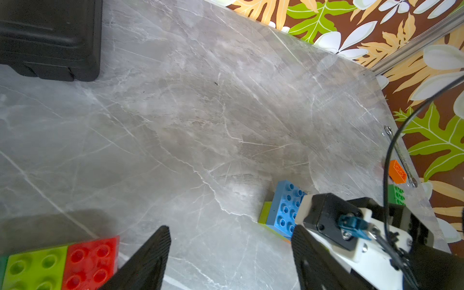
**Question:** If I poke the right side of the blue brick at <289, 194>, as seen in the image, does it move closer to the green brick at <37, 265>?
**Answer:** Yes.

**Question:** If the camera fired its flash, would the green brick at <37, 265> catch more of that light than the blue brick at <289, 194>?
**Answer:** Yes.

**Question:** Were the wrist camera rolled upside down about its lens axis, would the green brick at <37, 265> show up to the right or left of the blue brick at <289, 194>?
**Answer:** Right.

**Question:** Rotating the picture 90 degrees counterclockwise, which would sit farther right, the green brick at <37, 265> or the blue brick at <289, 194>?
**Answer:** The green brick.

